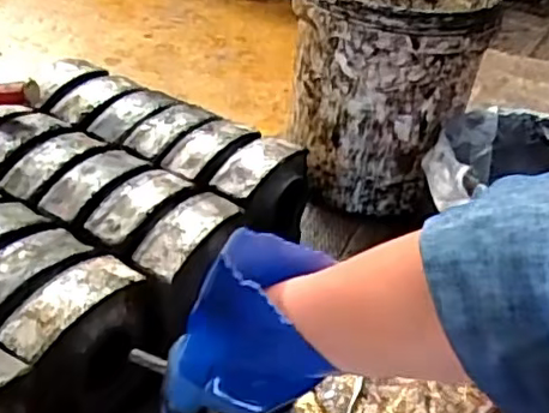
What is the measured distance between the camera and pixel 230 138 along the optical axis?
0.935 m

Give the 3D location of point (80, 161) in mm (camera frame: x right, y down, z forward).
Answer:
(-246, -57, 862)

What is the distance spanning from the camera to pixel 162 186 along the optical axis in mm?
842

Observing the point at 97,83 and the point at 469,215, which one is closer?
the point at 469,215

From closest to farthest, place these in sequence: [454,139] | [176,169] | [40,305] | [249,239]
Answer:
[249,239] < [40,305] < [176,169] < [454,139]

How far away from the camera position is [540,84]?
1436 mm

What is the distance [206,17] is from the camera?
5.130ft

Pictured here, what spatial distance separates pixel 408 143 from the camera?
3.282 ft

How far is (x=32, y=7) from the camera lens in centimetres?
153.9

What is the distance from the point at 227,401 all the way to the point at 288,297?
0.358 feet

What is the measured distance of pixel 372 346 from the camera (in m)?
0.395

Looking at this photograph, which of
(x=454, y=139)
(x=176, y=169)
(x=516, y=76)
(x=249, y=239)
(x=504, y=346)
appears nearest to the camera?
(x=504, y=346)

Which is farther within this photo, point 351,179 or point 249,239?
point 351,179

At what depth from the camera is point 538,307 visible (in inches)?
11.74

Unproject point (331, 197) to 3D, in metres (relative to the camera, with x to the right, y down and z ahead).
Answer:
(0.087, -0.015, 1.073)

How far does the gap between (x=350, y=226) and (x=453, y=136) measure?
0.205 metres

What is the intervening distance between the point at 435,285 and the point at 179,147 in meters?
0.630

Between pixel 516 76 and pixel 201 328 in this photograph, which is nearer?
pixel 201 328

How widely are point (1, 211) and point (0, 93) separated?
0.203 metres

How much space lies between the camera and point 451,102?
0.992 m

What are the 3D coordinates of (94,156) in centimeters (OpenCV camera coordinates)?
(-23.4, -6.4, 87.8)

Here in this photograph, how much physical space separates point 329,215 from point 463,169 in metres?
0.250

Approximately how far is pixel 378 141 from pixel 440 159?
0.366 feet
